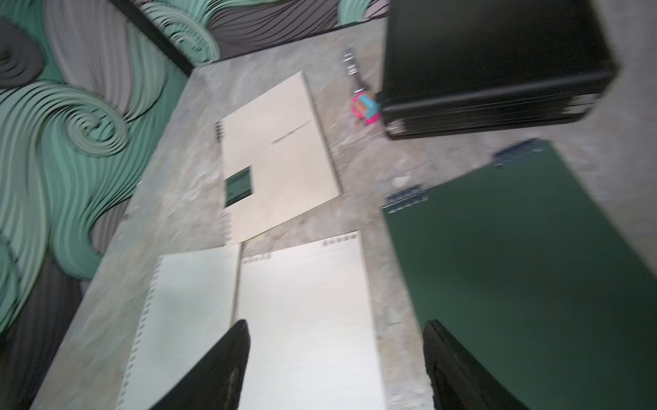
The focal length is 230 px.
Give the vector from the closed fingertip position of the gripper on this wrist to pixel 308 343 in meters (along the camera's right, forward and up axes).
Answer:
(-0.029, 0.164, -0.097)

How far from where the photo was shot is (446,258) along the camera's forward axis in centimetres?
24.2

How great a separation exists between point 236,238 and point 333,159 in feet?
0.61

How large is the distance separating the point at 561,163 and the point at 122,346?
0.62 m

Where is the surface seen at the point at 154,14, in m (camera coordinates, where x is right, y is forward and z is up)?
(-0.423, 0.541, 0.412)

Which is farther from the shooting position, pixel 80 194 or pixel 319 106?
pixel 80 194

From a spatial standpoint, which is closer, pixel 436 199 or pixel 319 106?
pixel 436 199

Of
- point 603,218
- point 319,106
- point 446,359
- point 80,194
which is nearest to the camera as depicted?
point 446,359

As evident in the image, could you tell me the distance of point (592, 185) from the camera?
0.729ft

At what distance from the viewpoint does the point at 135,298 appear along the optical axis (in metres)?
0.38

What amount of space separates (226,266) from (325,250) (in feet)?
0.52

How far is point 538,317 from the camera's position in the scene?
20.0cm

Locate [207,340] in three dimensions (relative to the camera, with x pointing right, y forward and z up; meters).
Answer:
(-0.167, 0.305, -0.170)

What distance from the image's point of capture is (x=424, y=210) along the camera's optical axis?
0.882 feet

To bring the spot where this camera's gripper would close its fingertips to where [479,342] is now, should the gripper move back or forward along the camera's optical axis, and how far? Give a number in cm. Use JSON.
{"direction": "forward", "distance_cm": 11.3}

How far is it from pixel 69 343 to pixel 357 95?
0.62 metres

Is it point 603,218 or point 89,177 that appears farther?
point 89,177

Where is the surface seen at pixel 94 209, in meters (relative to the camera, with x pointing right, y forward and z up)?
(-0.509, 0.489, -0.014)

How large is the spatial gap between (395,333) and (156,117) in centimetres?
71.8

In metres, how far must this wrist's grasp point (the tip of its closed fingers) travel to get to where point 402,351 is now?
0.17

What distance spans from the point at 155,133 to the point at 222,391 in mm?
706

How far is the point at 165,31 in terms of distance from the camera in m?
0.57

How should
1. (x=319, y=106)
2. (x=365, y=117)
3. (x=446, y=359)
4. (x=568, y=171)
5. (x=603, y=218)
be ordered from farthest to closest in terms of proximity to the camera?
(x=319, y=106), (x=365, y=117), (x=568, y=171), (x=603, y=218), (x=446, y=359)

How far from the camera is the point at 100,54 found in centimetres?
49.6

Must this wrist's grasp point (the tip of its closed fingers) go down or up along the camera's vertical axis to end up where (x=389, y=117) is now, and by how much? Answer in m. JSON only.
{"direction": "up", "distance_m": 0.146}

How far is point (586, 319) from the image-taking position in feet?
0.62

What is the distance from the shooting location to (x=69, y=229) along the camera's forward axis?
0.46 meters
